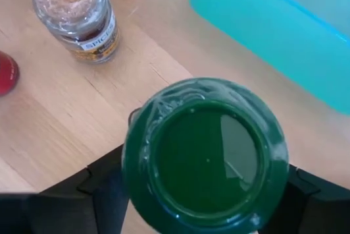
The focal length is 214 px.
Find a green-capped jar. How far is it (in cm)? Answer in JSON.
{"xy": [206, 154], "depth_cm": 6.3}
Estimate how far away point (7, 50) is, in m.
0.162
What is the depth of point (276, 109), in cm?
16.9
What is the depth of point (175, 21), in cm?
17.0
